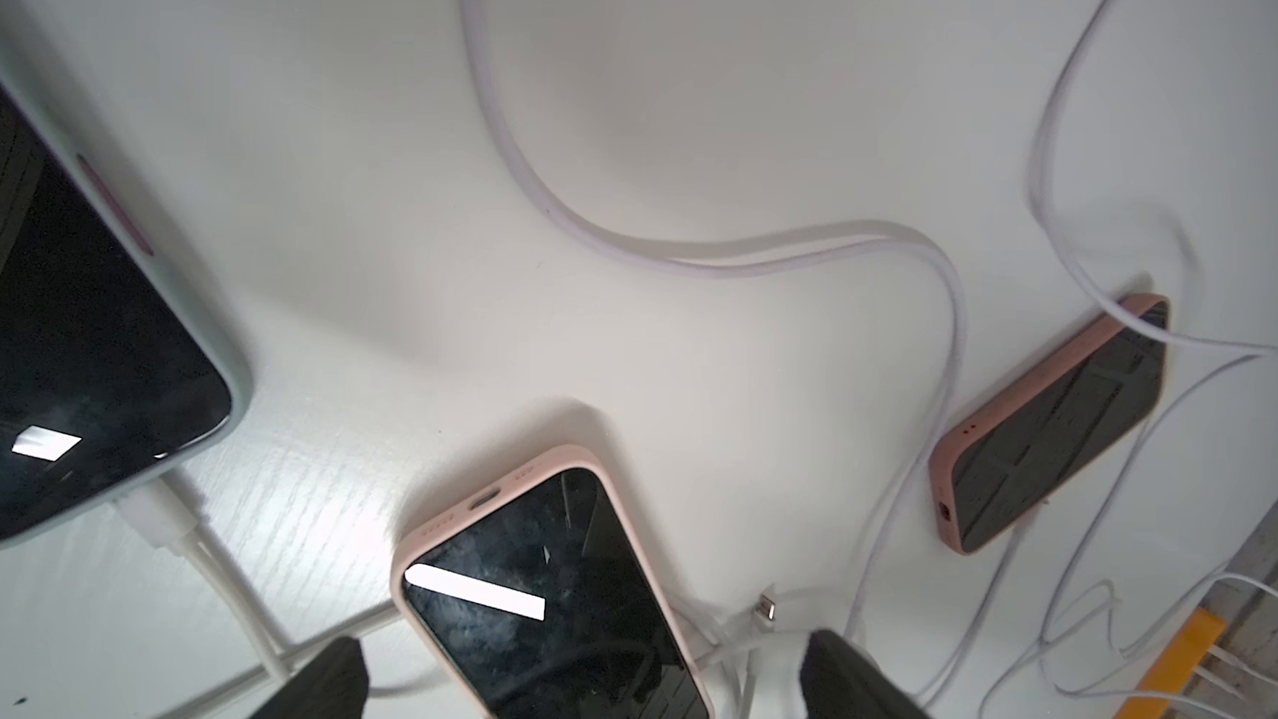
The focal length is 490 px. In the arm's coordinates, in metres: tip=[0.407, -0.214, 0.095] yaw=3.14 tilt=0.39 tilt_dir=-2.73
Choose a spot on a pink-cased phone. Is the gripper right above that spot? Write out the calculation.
Pink-cased phone: pixel (564, 457)
Where the gripper would land: (506, 454)
Error right in the picture ≈ 0.018 m
Error up in the picture ≈ -0.001 m
Picture right, in the arm's axes = (cos(yaw), sin(yaw)) = (cos(3.14), sin(3.14)) = (-1.000, 0.002)
Picture up, in the arm's axes = (-sin(yaw), cos(yaw)) = (-0.002, -1.000)
Move = error right * picture right + error up * picture up = 0.018 * (-1.000, 0.002) + (-0.001) * (-0.002, -1.000) = (-0.018, 0.001) m
Target = tip + move = (0.407, -0.214) + (-0.018, 0.001) = (0.389, -0.213) m
Length of the move = sqrt((-0.018)^2 + 0.001^2) = 0.018 m
Lined up (within 0.02 m)? 0.018 < 0.02, so yes
